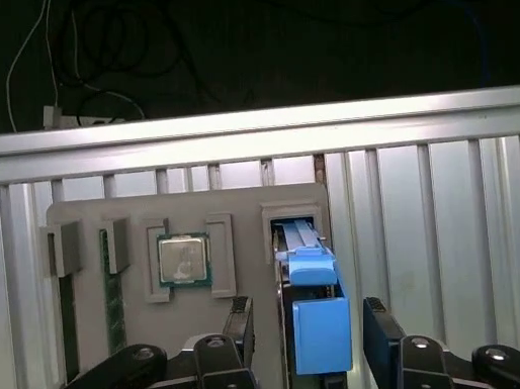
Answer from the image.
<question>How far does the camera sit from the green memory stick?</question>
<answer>I'd estimate 27.7 centimetres.</answer>
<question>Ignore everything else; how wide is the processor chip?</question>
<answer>3.6 centimetres wide.</answer>
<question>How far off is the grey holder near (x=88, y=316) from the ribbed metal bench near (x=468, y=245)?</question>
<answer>29.0 centimetres</answer>
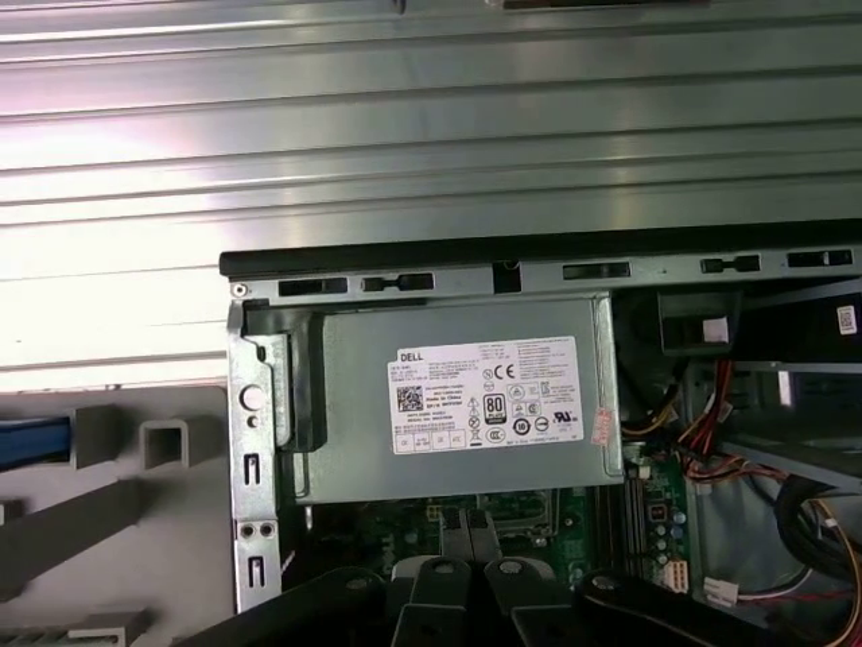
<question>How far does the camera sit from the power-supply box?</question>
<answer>I'd estimate 21.6 centimetres.</answer>
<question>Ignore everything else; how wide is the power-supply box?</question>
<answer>7.6 centimetres wide.</answer>
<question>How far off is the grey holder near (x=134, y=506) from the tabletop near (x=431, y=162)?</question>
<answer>31.5 centimetres</answer>
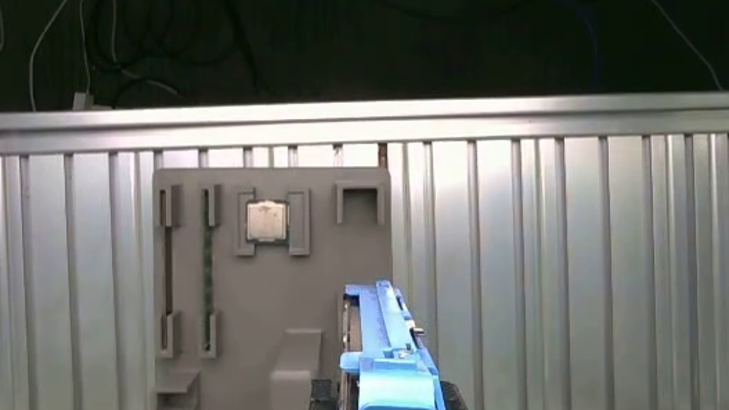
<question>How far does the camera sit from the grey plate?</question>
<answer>I'd estimate 46.0 centimetres.</answer>
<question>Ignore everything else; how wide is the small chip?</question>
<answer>3.4 centimetres wide.</answer>
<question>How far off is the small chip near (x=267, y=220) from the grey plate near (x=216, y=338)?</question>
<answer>10.8 centimetres</answer>
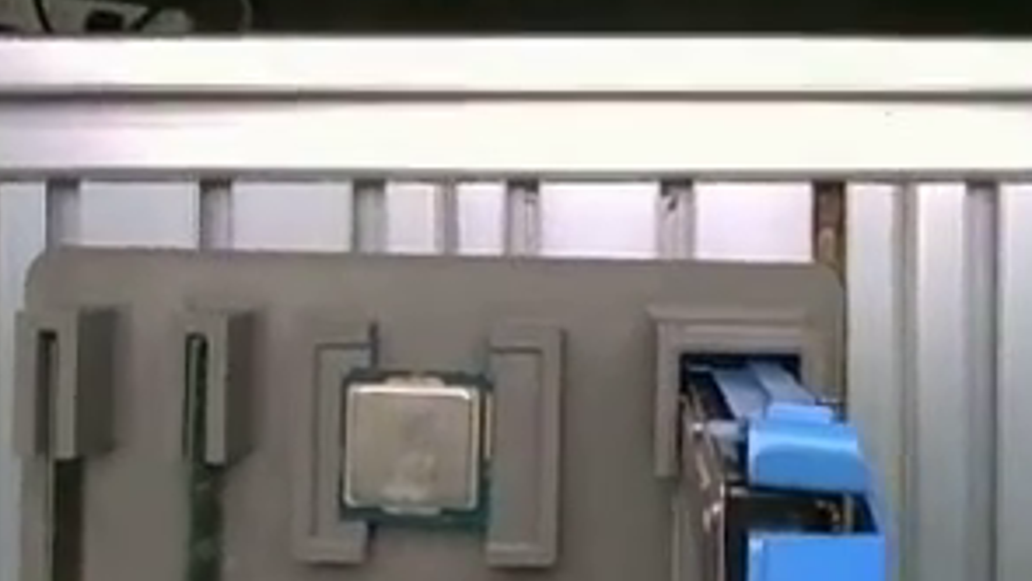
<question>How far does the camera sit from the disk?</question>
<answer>I'd estimate 20.1 centimetres.</answer>
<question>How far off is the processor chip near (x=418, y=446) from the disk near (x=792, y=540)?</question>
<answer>16.0 centimetres</answer>
